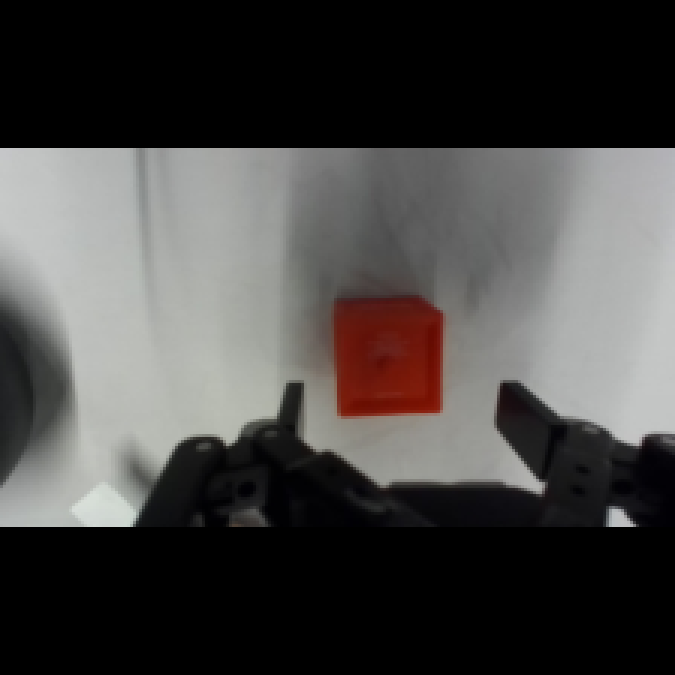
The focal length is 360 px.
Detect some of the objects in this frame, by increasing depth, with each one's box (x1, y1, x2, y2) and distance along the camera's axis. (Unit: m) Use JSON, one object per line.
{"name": "red plastic cube", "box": [334, 298, 443, 416], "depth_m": 0.185}
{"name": "black round object", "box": [0, 328, 36, 485], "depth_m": 0.208}

